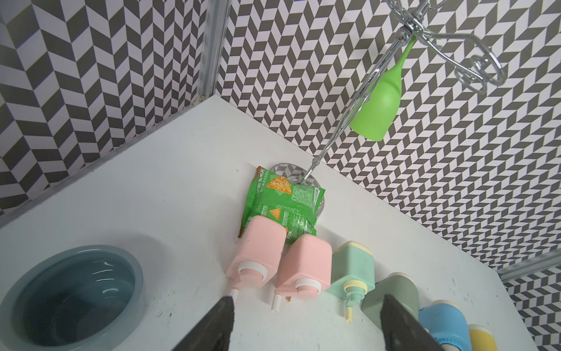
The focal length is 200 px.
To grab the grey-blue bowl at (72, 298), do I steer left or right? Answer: left
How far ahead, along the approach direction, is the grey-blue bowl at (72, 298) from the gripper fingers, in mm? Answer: 60 mm
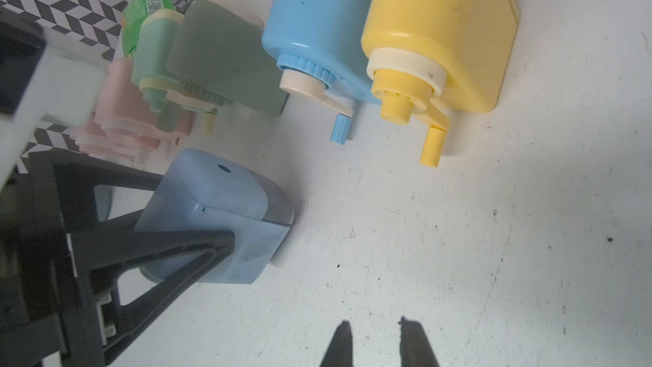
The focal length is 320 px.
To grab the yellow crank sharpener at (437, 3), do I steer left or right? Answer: right
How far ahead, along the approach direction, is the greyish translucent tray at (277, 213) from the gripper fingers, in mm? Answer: 120 mm
